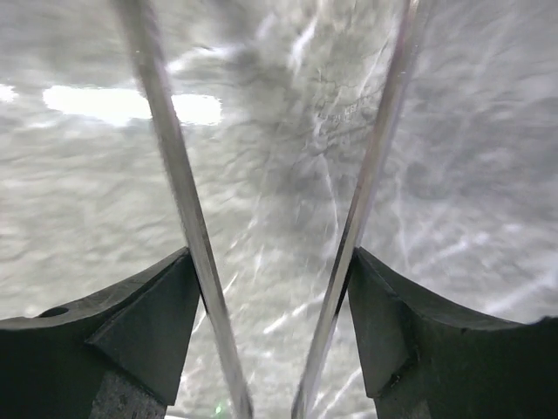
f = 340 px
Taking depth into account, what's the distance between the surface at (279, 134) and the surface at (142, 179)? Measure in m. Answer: approximately 0.08 metres
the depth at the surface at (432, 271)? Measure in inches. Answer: approximately 8 inches
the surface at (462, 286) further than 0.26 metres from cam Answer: no
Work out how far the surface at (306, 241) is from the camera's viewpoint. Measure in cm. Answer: approximately 19 centimetres
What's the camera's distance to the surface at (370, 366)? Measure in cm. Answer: approximately 10 centimetres
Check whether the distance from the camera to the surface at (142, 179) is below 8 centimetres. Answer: no
